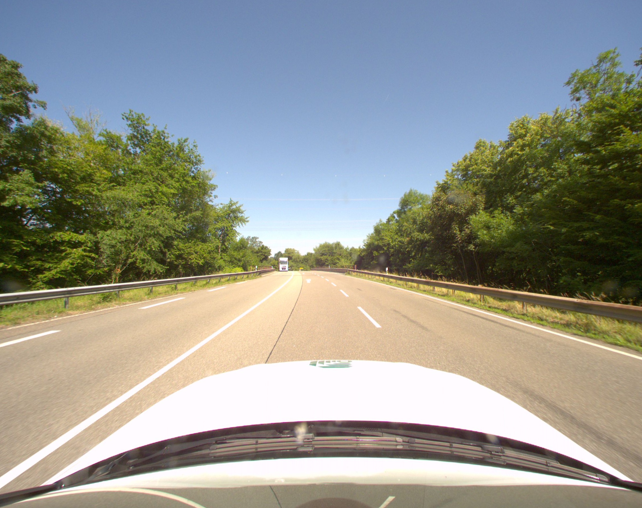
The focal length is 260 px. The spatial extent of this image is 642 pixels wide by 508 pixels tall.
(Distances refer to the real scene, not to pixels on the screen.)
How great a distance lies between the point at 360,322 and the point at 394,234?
93.8ft

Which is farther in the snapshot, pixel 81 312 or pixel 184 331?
pixel 81 312

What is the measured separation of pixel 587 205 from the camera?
31.6 ft

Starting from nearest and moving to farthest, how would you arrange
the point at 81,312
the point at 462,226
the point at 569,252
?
the point at 81,312 → the point at 569,252 → the point at 462,226

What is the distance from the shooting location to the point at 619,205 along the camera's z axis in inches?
334

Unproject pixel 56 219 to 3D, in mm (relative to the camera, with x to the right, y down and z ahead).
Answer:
(-16287, -2056, 16619)

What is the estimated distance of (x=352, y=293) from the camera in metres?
13.1

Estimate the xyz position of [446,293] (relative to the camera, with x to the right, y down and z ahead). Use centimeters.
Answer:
(581, 183, 1193)

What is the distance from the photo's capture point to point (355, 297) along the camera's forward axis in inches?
455

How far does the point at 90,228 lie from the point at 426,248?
26974mm

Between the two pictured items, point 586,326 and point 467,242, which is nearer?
point 586,326

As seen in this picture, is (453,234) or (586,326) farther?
(453,234)

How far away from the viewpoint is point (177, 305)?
9919 mm

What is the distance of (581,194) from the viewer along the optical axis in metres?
10.1

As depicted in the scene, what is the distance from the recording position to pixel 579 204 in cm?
989

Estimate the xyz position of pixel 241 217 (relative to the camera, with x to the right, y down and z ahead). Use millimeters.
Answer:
(-13230, -5990, 44607)

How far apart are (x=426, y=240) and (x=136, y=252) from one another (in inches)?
920

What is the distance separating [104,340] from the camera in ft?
17.8

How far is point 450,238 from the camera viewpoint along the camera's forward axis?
1967 cm

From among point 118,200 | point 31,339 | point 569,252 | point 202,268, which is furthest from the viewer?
point 202,268

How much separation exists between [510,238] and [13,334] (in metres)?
18.6

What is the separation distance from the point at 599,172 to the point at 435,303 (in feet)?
21.6

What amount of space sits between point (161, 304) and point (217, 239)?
1139 inches
